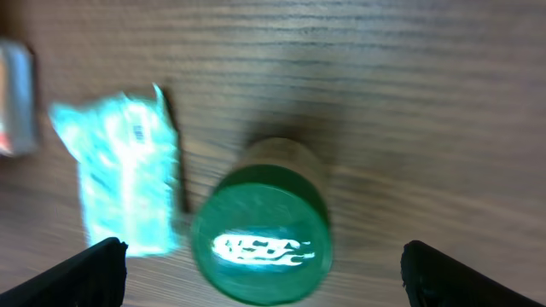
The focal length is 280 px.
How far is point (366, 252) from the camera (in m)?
0.213
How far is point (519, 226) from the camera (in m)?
0.191
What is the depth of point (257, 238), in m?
0.106
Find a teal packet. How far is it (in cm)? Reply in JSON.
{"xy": [118, 135], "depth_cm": 18.9}
